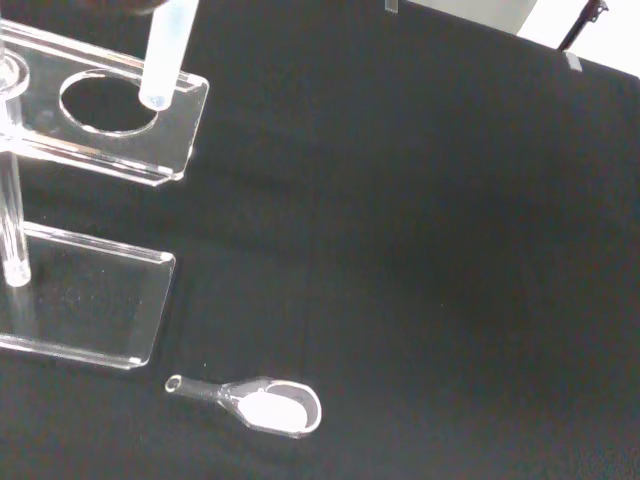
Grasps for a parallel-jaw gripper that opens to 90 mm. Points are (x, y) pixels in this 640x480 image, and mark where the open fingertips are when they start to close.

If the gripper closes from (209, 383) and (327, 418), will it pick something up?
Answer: Yes

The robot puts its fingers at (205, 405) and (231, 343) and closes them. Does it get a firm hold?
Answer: No

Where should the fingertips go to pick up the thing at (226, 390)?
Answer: [[208, 387], [326, 419]]

